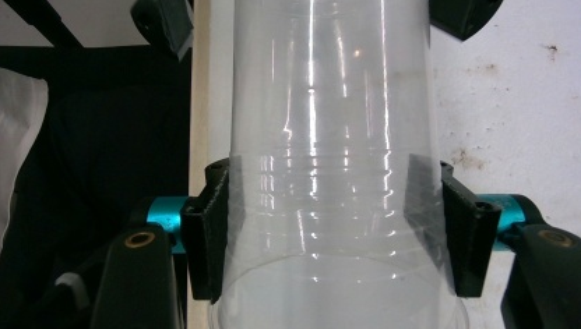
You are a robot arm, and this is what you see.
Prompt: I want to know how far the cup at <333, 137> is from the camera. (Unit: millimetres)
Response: about 117 millimetres

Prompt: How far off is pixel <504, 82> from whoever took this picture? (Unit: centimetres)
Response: about 21.7 centimetres

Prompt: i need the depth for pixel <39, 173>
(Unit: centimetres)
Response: about 32.0 centimetres

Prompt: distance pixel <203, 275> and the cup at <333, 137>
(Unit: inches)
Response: about 2.6 inches

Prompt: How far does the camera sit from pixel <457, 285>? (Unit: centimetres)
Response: about 8.8 centimetres

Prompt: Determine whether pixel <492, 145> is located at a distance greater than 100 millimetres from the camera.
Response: yes

